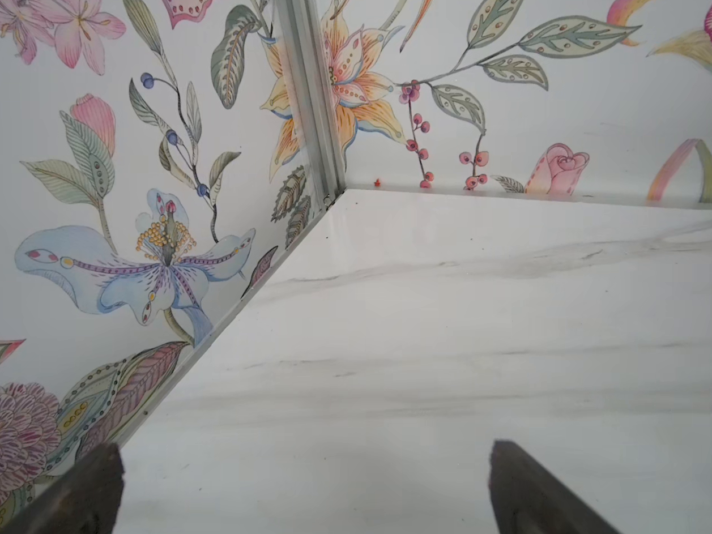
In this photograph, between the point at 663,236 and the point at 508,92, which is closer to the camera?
the point at 663,236

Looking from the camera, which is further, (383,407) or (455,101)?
(455,101)

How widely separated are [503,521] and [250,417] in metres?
0.197

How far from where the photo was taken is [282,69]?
44.8cm

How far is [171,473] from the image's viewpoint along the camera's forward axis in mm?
232

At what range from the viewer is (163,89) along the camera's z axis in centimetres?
31.5

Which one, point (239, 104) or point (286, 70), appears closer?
point (239, 104)

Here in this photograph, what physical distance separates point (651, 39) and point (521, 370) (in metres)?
0.300

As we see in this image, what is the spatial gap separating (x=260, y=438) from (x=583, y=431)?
18.7cm

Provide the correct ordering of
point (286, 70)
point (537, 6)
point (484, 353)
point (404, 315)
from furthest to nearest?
point (286, 70) > point (537, 6) > point (404, 315) > point (484, 353)

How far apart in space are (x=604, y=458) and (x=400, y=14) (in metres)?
0.408

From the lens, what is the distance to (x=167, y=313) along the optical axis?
1.175 feet

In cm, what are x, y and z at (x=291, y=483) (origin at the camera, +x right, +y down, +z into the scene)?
(-3.9, 11.7, 22.2)

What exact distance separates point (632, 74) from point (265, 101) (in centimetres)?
35.9

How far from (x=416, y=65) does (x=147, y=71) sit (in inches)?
11.29

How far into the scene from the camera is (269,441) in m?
0.243

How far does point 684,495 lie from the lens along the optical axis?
0.669ft

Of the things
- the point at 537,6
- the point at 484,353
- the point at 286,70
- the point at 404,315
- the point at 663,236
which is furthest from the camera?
the point at 286,70

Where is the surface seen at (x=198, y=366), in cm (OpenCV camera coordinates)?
(-12.9, 7.5, 29.7)

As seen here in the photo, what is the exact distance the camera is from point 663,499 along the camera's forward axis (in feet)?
0.667

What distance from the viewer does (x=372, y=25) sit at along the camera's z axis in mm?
430

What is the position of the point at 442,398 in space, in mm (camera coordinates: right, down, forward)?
(53, 78, 256)

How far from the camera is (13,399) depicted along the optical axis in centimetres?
25.0
